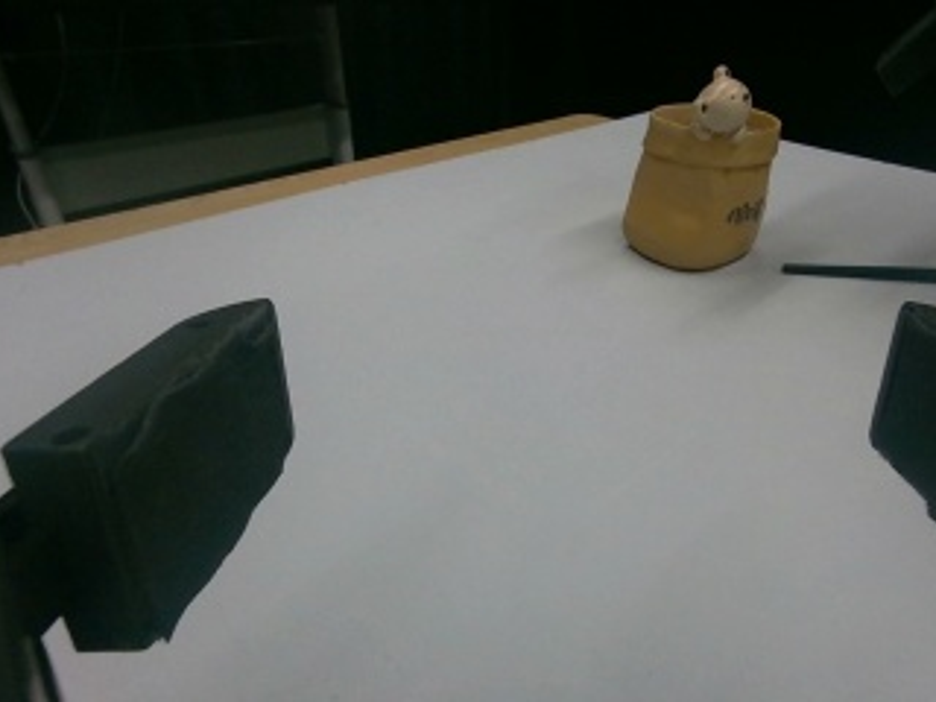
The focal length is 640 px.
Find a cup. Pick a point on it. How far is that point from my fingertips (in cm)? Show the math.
Where the fingertips would meet: at (594, 362), depth: about 11.2 cm
Cup: at (700, 206), depth: about 34.9 cm
Forward = object depth - fingertip depth = 34.9 - 11.2 = 23.7 cm
Right of the fingertips: about 7.9 cm
Down from the fingertips: about -8.2 cm
Straight-line distance = sqrt(forward^2 + right^2 + down^2) = sqrt(23.7^2 + 7.9^2 + (-8.2)^2) = 26.3 cm
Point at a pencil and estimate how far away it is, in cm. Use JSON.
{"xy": [896, 273], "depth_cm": 37.4}
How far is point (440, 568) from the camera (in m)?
0.19
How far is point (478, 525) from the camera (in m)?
0.20
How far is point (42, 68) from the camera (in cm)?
145.3
